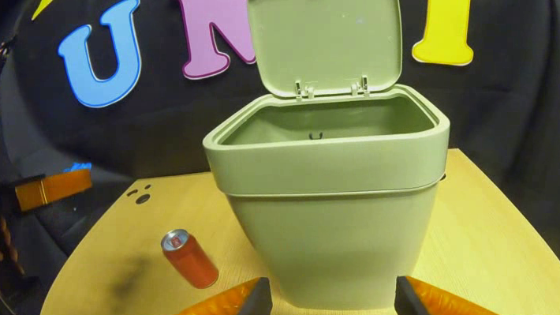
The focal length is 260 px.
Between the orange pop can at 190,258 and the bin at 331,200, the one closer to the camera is the bin.
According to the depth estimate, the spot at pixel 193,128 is 661 mm from the camera.
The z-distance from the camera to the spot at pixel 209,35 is 476 mm.
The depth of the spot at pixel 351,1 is 253 mm.
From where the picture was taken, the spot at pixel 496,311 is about 187 mm away.
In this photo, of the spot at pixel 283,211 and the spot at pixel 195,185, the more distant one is the spot at pixel 195,185.
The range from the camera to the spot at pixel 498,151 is 552 mm.
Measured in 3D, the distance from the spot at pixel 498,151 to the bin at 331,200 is 716 mm.
